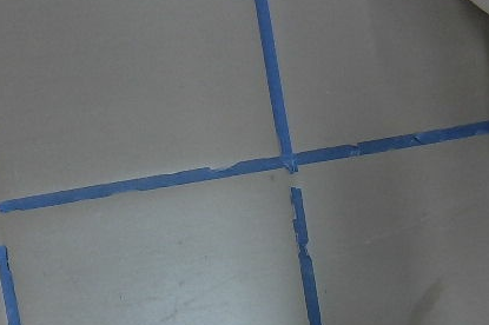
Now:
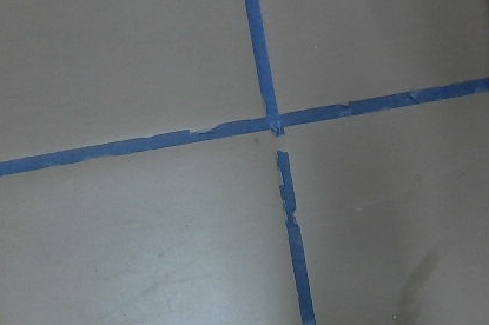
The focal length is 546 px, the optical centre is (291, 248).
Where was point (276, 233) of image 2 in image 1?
[289, 264]
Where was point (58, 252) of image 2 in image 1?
[85, 280]
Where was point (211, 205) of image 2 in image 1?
[229, 237]
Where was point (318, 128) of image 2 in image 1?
[329, 167]
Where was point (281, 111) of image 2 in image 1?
[295, 150]
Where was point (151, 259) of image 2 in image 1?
[172, 287]
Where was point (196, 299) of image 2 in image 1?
out of view
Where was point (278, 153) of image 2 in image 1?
[292, 190]
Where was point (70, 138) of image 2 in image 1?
[99, 174]
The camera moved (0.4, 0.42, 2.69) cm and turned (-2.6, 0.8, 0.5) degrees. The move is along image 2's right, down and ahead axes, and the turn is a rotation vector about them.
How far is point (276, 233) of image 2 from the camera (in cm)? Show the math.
Match in image 1: (289, 264)
Lens distortion: small
Without the rotation = (289, 264) rotated by (2.6, -0.8, -0.5) degrees = (281, 239)
Disparity in y = 239 - 233 = 6 px, too small to triangulate
Depth ≈ 40.8 cm
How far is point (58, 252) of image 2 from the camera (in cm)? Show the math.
Match in image 1: (85, 280)
Lens distortion: small
Without the rotation = (85, 280) rotated by (2.6, -0.8, -0.5) degrees = (77, 257)
Disparity in x = 77 - 58 = 19 px
Pixels from centre = 77 - 291 = -214 px
Depth = (focal length * move right - pixels from centre * move ahead) / disparity = (546 * 0.4 - (-214) * 2.69) / 19 = (218.4 - (-575.66)) / 19 = 794.06 / 19 = 41.8 cm
